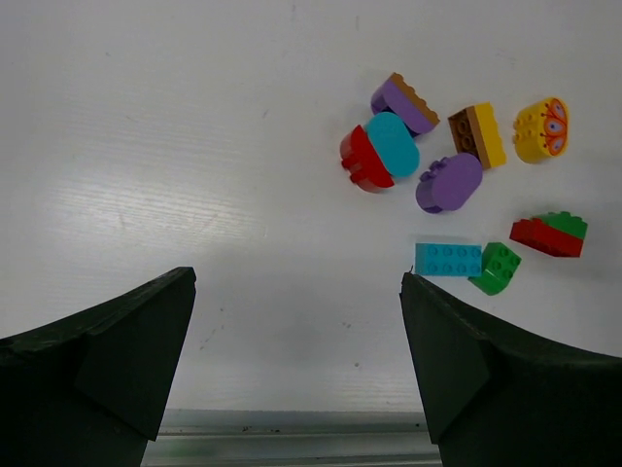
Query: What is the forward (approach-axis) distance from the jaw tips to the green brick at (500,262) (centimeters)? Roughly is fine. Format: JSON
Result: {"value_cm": 14}
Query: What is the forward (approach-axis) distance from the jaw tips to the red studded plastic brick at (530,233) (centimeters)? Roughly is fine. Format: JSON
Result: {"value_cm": 17}
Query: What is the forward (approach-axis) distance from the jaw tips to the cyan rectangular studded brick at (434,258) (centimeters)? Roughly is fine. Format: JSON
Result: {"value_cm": 14}
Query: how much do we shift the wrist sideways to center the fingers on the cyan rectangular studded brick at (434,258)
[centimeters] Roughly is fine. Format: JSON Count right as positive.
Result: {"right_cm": 12}
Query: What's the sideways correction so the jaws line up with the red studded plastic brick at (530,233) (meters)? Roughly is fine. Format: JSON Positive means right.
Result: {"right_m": 0.23}
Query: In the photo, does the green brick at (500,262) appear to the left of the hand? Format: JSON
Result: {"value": false}
